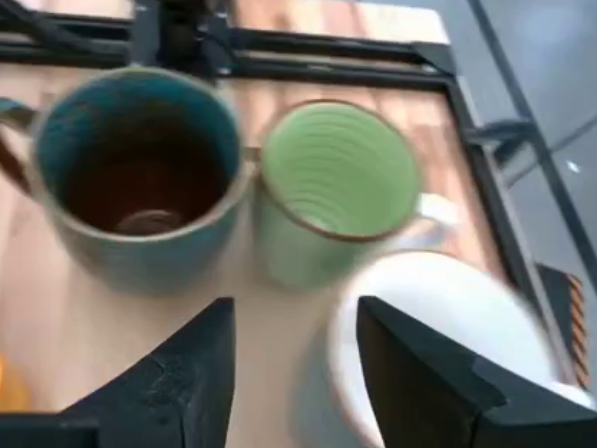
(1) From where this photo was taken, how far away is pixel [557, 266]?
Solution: 174.8 centimeters
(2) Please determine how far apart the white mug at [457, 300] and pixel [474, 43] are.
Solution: 252.5 centimeters
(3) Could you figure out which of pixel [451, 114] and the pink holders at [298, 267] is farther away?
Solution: I don't see any pink holders in this image.
